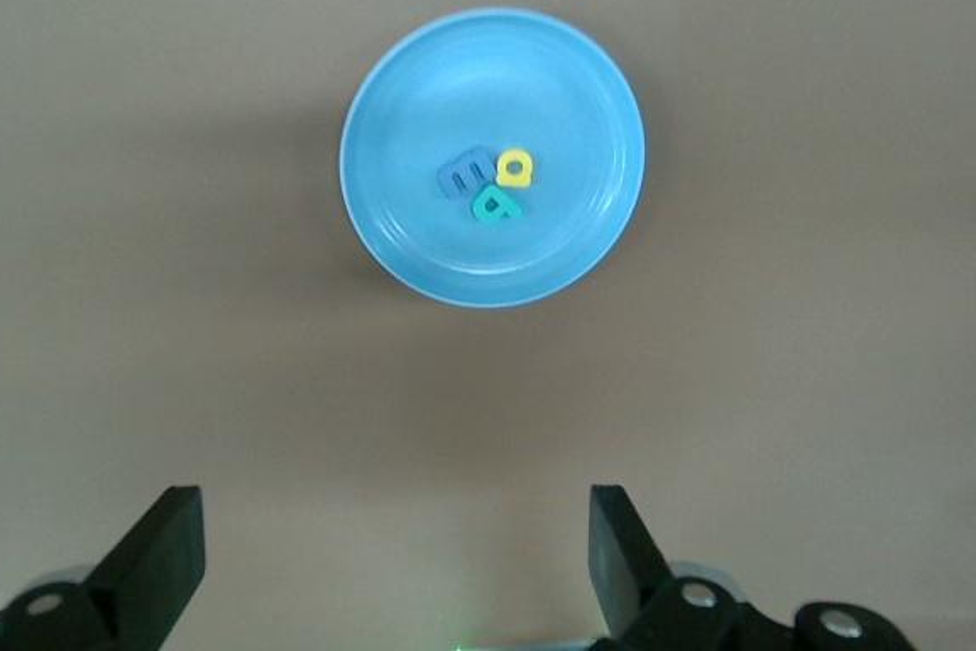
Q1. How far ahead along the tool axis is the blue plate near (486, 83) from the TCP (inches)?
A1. About 10.7 inches

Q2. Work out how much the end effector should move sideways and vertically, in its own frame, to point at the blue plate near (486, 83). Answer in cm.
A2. 4.0 centimeters to the right and 14.8 centimeters up

